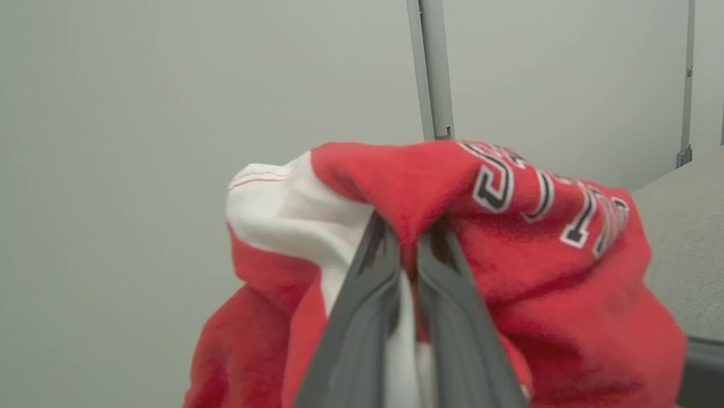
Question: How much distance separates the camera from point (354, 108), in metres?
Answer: Around 0.660 m.

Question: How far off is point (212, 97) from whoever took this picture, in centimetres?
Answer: I'd say 55.7 cm.

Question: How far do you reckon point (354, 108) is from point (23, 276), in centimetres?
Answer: 46.8 cm or so.

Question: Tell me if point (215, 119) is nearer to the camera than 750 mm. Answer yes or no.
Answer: Yes.

